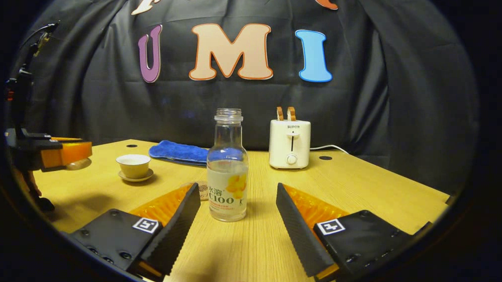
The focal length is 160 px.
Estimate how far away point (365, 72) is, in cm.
60.4
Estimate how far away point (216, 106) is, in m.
0.688
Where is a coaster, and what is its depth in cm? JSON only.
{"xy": [150, 172], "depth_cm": 33.9}
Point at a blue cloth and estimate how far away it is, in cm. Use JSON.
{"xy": [170, 151], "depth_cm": 48.8}
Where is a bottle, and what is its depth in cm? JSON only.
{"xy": [228, 160], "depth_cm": 20.4}
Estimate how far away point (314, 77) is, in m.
0.637
